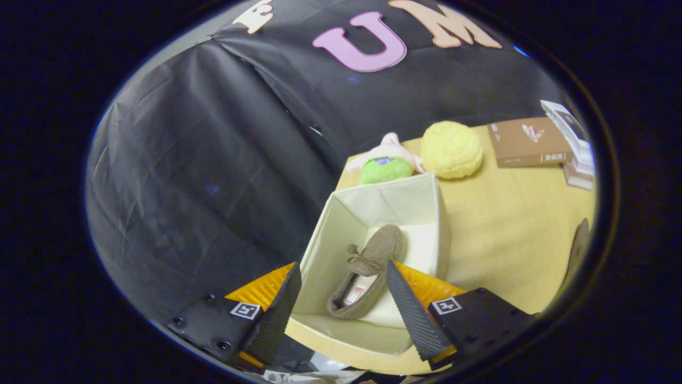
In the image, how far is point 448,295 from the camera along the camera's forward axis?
0.264 feet

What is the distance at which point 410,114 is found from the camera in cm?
60.0

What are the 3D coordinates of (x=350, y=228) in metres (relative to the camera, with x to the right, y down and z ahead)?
(0.011, 0.069, 0.354)

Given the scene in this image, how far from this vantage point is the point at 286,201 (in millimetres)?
789

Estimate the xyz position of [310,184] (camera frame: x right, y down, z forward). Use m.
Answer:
(-0.176, -0.080, 0.855)

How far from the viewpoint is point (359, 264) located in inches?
11.02

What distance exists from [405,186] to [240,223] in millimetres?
688

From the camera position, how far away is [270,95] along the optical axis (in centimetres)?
61.2

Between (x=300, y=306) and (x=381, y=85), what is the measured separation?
794 millimetres

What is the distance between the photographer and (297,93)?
634mm

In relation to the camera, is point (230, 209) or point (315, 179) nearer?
point (230, 209)

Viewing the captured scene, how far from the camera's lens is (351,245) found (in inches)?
13.51

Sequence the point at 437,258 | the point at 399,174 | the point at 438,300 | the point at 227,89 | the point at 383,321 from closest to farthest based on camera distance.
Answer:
the point at 438,300 → the point at 437,258 → the point at 383,321 → the point at 399,174 → the point at 227,89

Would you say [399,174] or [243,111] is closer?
[399,174]

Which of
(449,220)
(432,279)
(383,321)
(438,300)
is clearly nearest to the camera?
(438,300)

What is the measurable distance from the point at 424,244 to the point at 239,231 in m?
0.708

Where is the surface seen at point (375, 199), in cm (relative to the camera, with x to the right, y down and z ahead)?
(5.3, 0.2, 31.1)

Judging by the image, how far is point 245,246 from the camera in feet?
2.196

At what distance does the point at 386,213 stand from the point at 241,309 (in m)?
0.315

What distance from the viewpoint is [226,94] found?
0.506m

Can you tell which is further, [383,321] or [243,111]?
[243,111]

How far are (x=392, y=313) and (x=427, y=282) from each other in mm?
237

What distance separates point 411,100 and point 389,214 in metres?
0.538
